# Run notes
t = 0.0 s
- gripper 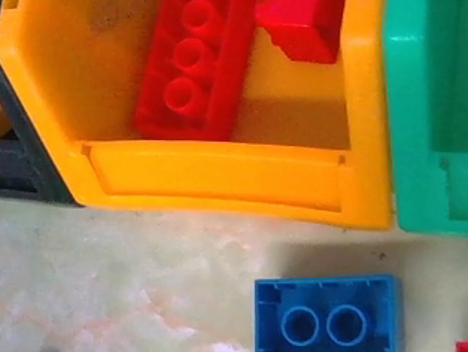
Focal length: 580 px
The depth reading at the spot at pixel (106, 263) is 0.256 m.
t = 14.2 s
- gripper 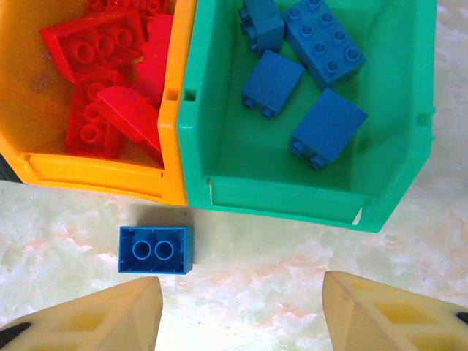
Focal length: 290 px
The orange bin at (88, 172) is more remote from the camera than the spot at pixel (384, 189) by 0.034 m.
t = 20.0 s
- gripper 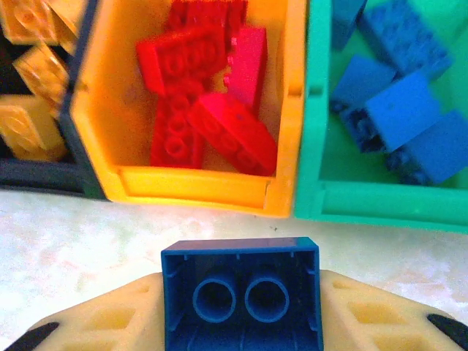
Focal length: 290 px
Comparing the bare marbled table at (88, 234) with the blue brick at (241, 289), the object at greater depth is the bare marbled table.
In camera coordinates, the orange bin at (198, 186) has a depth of 0.173 m.
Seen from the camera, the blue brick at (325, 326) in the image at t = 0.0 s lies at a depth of 0.191 m.
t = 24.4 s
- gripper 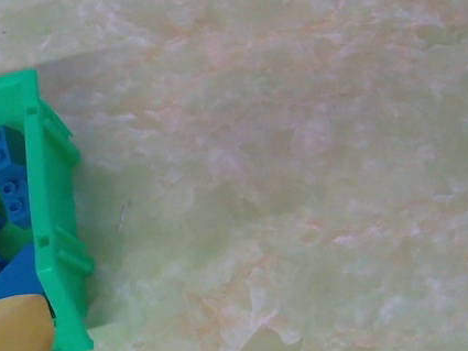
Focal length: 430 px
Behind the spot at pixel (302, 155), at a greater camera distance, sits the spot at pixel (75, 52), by 0.053 m.
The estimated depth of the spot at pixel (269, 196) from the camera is 0.331 m.
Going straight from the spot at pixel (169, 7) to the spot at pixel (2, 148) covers 0.204 m.
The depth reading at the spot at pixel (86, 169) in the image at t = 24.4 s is 0.348 m.
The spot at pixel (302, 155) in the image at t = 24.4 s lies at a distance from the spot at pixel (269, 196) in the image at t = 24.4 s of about 0.044 m.
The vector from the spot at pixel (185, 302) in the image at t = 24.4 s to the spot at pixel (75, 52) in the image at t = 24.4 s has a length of 0.248 m.
